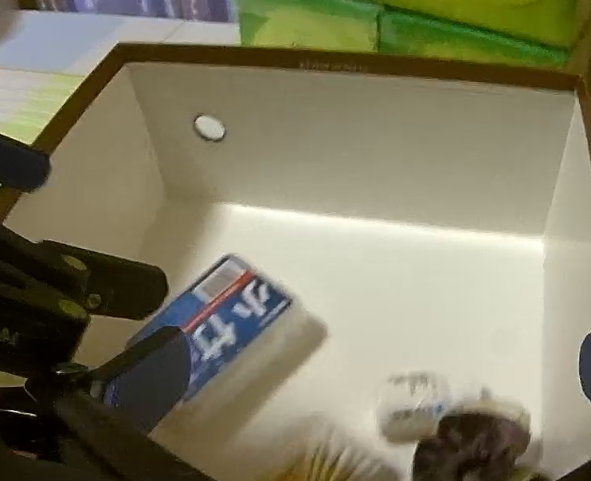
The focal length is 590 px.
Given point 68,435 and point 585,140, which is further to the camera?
point 585,140

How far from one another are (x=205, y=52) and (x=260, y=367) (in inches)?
6.32

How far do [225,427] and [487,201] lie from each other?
0.181m

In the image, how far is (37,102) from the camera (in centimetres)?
49.2

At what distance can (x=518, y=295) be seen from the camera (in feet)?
1.001

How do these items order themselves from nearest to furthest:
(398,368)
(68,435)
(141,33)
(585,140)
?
(68,435), (585,140), (398,368), (141,33)

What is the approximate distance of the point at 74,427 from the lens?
7.6 cm

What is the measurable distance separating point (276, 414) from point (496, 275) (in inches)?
5.51

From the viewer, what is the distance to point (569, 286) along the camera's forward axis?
9.38 inches

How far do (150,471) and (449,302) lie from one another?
0.260 metres

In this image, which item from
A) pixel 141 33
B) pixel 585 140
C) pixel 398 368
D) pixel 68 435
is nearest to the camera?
pixel 68 435

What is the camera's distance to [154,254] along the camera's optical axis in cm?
35.0

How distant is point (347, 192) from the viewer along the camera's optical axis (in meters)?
0.338

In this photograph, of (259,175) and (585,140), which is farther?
(259,175)

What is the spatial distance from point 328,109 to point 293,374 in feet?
0.438

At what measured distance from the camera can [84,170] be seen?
28.8cm

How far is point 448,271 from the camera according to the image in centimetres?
32.1

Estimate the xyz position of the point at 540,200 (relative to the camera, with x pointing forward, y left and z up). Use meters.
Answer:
(0.304, -0.132, 0.021)

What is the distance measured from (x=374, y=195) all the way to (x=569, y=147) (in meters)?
0.113

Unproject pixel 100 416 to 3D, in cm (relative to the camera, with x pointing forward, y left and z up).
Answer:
(8.0, 2.8, -2.5)

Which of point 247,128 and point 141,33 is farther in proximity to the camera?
point 141,33

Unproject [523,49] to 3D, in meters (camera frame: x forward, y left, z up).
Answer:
(0.325, -0.134, 0.114)

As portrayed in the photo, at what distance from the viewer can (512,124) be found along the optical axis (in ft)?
0.898
